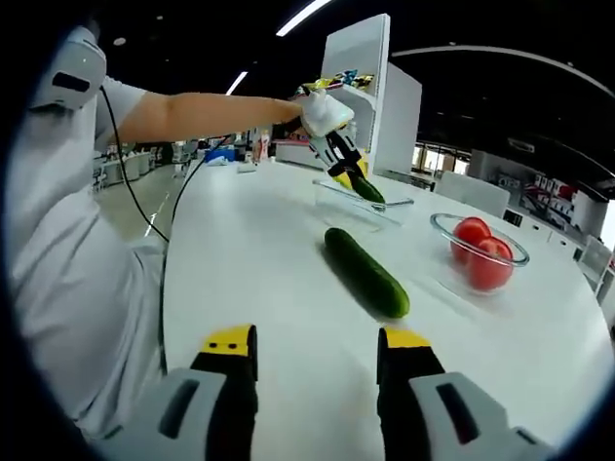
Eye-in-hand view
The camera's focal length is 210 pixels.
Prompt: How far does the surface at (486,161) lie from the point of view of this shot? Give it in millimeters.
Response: 3917

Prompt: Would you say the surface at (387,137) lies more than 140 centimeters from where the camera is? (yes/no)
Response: yes

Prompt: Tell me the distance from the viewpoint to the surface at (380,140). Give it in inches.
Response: 101.0

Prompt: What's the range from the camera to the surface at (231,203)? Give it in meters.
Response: 0.438

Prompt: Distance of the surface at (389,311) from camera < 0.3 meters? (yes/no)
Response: yes

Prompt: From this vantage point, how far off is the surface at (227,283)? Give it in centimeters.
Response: 19.2

